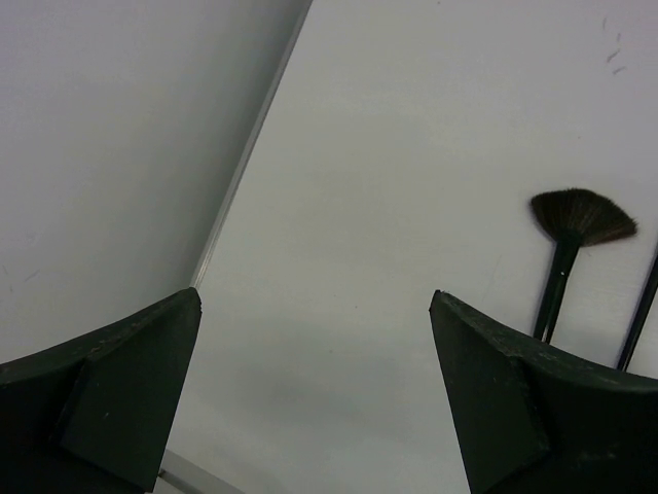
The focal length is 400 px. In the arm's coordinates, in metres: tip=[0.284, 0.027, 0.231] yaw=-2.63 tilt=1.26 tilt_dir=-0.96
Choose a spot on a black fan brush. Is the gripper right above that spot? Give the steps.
Black fan brush: at (579, 218)
Going straight down, the gripper lands at: (402, 359)
Offset right in the image ≈ 0.157 m
Offset up in the image ≈ 0.106 m
Image right, in the arm's axes = (cos(yaw), sin(yaw)) = (cos(-2.63), sin(-2.63)) = (-0.872, -0.490)
Image up, in the arm's axes = (-sin(yaw), cos(yaw)) = (0.490, -0.872)
Move = offset right * image right + offset up * image up = 0.157 * (-0.872, -0.490) + 0.106 * (0.490, -0.872) = (-0.085, -0.169) m
Target = tip + move = (0.284, 0.027) + (-0.085, -0.169) = (0.199, -0.142) m
Distance to move = sqrt((-0.085)^2 + (-0.169)^2) = 0.189 m
Lined up (within 0.02 m)? 0.189 >= 0.02, so no
